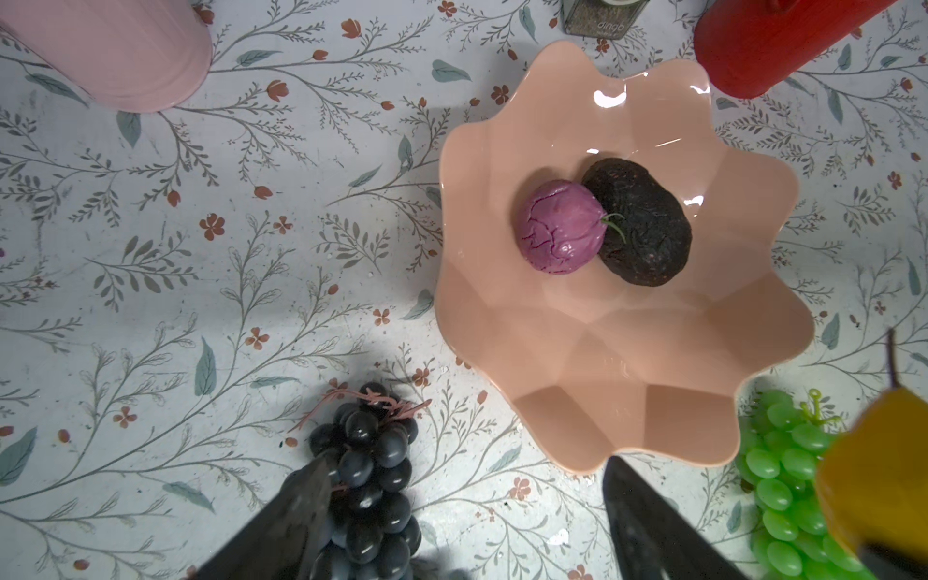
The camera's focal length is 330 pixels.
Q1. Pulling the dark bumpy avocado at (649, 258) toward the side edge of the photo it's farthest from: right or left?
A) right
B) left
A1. B

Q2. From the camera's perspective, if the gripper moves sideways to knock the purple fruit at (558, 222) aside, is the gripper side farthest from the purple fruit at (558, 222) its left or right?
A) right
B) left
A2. B

